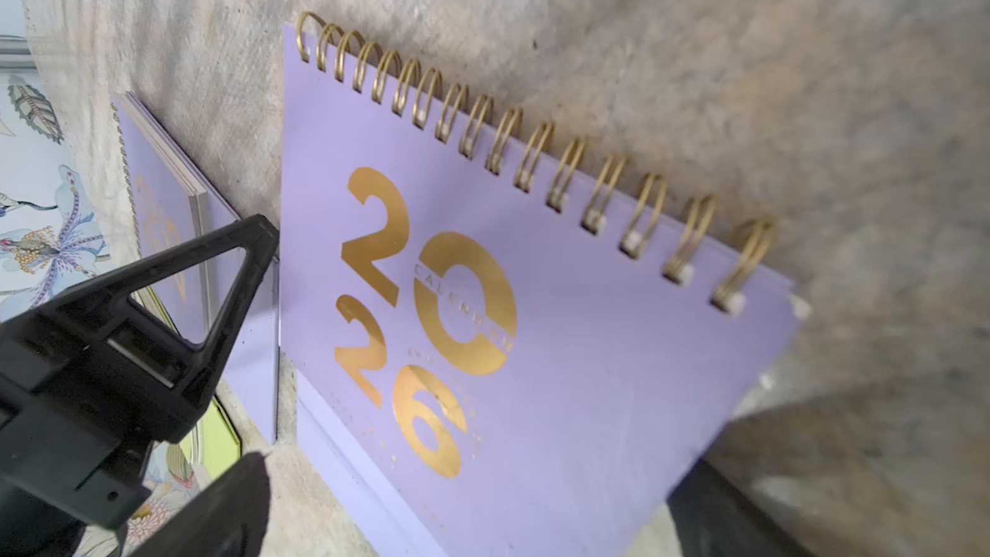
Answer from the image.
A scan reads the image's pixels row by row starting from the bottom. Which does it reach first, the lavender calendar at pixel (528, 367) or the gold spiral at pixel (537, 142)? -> The lavender calendar.
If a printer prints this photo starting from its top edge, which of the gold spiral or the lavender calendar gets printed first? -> The gold spiral.
